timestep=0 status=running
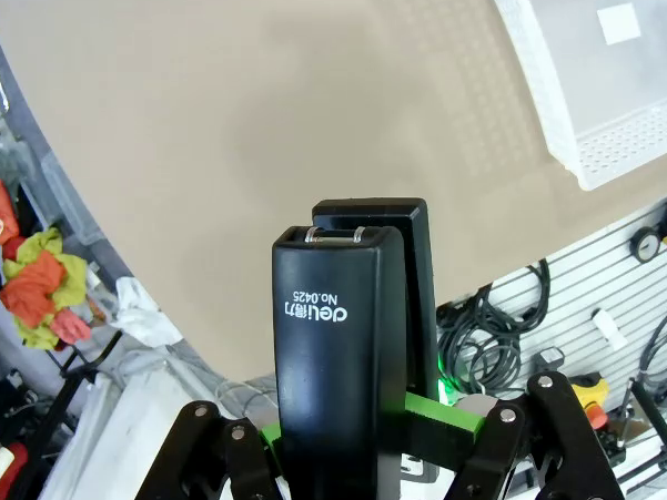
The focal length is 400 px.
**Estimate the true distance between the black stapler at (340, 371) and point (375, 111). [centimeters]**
about 28.2 cm

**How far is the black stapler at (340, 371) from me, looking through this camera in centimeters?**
about 8.8 cm

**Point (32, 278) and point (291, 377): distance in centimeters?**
about 153.0 cm

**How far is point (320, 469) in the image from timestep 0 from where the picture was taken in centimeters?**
about 9.4 cm

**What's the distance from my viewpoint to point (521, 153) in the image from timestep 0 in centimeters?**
about 34.0 cm

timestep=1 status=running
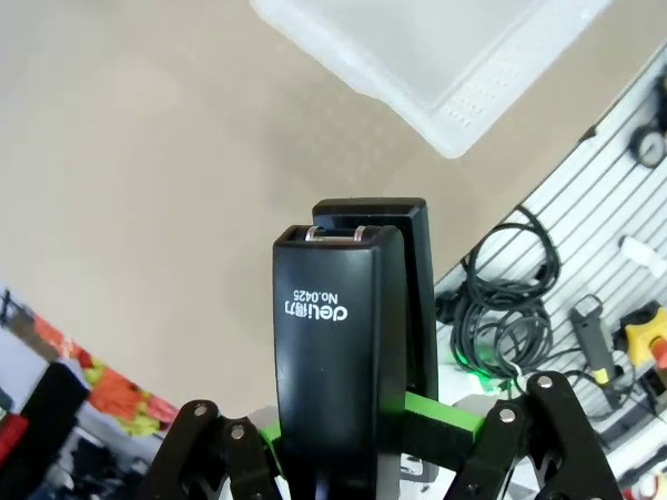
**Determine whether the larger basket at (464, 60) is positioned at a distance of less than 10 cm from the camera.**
no

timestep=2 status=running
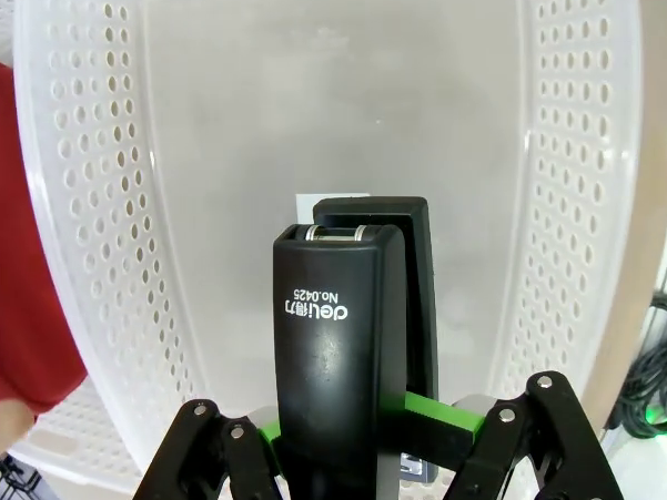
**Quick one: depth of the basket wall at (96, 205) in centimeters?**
about 15.3 cm

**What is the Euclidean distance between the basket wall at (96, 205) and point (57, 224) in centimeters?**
about 2.4 cm

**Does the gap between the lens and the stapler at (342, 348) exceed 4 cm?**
yes

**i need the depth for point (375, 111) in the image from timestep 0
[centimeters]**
about 32.8 cm

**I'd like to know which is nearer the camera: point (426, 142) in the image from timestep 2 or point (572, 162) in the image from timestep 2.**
point (572, 162) in the image from timestep 2

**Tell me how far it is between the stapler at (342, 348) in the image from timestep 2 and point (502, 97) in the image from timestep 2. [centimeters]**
about 14.5 cm

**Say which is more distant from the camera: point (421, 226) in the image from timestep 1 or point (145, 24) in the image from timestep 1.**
point (145, 24) in the image from timestep 1

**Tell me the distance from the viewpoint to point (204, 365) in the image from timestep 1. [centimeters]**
about 41.8 cm

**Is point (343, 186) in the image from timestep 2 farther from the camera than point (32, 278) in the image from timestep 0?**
no

